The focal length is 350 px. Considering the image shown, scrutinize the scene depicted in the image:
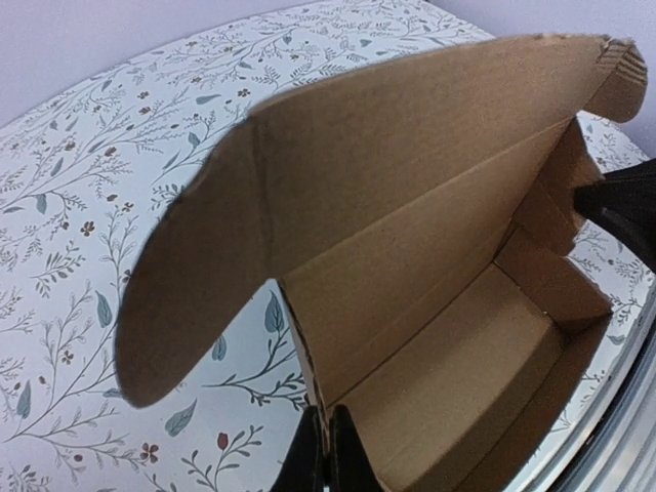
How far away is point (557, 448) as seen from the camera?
0.626 feet

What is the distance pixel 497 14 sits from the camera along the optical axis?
55.3 centimetres

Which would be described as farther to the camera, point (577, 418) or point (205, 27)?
point (205, 27)

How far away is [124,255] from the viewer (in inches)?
10.51

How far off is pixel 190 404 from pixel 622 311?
385 mm

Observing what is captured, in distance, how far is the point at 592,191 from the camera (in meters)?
0.14

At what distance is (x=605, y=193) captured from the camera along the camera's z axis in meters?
0.13

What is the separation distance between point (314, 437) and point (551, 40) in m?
0.12

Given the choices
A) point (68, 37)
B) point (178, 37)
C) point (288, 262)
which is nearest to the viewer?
point (288, 262)

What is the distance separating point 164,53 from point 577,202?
0.56m

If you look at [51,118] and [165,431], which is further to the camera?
[51,118]

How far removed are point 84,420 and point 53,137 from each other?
363mm

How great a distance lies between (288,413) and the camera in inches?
8.24

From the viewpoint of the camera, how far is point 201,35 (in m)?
0.49

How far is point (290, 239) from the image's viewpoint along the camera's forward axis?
0.231 feet

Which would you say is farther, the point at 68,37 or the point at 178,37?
the point at 178,37

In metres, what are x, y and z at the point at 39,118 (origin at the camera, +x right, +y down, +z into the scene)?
(-0.427, -0.182, 0.379)

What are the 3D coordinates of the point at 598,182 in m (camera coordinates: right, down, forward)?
(0.135, -0.029, 0.135)

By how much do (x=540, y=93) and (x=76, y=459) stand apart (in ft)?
1.10

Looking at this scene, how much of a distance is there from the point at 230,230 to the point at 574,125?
16.7 centimetres

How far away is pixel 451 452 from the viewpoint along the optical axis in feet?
0.59

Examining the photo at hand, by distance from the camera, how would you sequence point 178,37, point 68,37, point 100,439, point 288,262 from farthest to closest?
point 178,37 → point 68,37 → point 100,439 → point 288,262

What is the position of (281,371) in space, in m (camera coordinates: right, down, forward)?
(-0.030, 0.089, 0.225)
